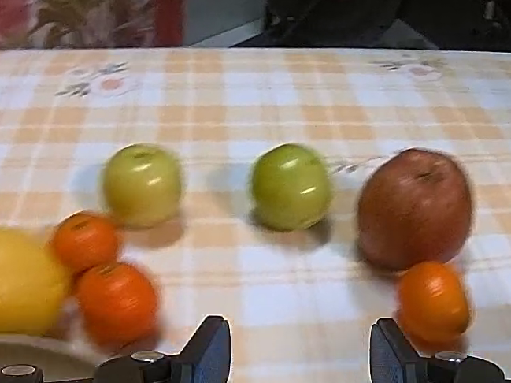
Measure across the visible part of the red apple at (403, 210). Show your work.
Physical size ≈ 5.9 cm
Edge pixels: (357, 210), (472, 210)
Size in the image = 472 − 357 = 115 px
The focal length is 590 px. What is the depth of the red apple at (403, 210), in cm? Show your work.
Depth = focal length × physical size / size in the image = 590 × 5.9 / 115 = 30.3 cm
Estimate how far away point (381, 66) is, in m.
0.520
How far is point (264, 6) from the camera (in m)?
1.739
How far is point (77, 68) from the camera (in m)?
0.471
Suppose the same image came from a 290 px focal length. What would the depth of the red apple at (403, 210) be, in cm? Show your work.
Depth = focal length × physical size / size in the image = 290 × 5.9 / 115 = 14.9 cm
